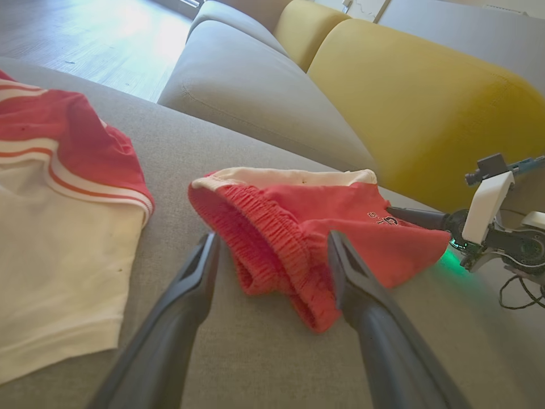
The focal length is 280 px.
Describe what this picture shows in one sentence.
A dark two-fingered gripper is over red and cream children's clothing lying on a grey sofa with yellow back cushions, while another robotic gripper with a green glow reaches in from the right.

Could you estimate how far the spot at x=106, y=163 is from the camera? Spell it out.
nineteen centimetres

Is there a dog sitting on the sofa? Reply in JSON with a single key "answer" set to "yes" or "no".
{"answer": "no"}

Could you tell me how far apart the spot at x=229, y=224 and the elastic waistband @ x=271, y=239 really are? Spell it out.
four centimetres

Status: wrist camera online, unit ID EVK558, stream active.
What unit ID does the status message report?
EVK558

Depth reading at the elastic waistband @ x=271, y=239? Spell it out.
sixteen centimetres

